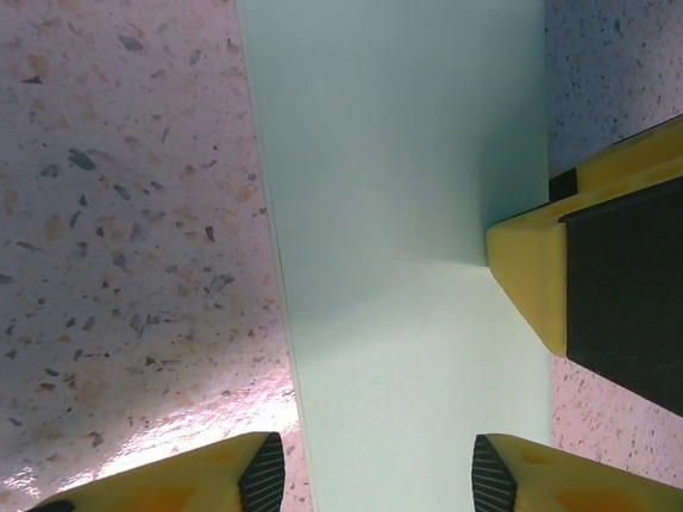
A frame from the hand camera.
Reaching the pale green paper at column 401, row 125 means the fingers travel 0.6cm to the right, 5.3cm up and 7.2cm forward.
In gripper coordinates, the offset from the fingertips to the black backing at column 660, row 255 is 5.7cm to the right, 3.6cm up and 2.0cm forward.
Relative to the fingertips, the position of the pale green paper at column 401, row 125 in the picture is higher.
